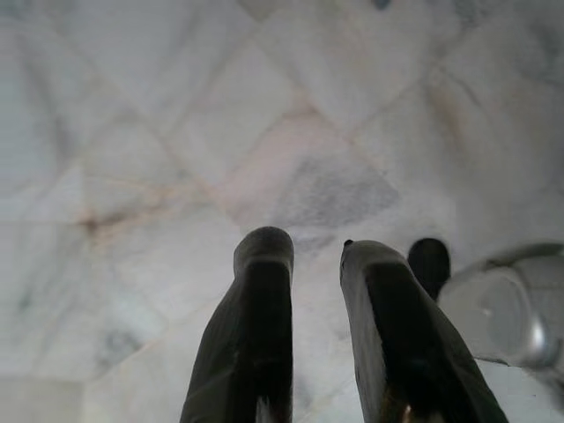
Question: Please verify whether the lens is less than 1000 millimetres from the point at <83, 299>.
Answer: yes

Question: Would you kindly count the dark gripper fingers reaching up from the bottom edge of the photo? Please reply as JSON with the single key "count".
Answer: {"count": 2}

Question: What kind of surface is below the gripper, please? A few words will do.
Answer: A marble-like tiled floor

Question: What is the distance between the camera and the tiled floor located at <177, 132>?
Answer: 673 millimetres

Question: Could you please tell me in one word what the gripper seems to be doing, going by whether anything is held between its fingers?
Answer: Hovering

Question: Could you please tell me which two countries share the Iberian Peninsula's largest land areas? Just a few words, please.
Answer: Spain and Portugal

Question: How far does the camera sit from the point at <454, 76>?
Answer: 603 millimetres

